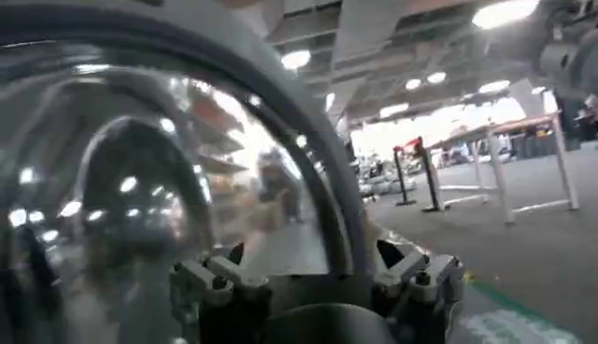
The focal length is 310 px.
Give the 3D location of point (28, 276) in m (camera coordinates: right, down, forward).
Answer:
(-0.261, 0.096, 0.295)

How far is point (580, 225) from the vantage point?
193.6 centimetres

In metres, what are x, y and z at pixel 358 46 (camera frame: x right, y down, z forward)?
(1.156, -2.556, 6.063)

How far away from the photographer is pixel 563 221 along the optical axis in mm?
2096

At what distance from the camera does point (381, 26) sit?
5.287 m

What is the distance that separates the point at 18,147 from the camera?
0.294 metres

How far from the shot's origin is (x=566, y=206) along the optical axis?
2.350 meters

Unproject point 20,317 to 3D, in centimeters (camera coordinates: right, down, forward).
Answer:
(-25.8, 13.0, 28.4)

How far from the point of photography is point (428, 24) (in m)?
6.252

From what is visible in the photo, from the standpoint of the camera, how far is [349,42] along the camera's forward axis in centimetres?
587.4

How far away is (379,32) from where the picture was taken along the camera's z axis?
5.474m

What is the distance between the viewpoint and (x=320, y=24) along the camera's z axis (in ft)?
18.419
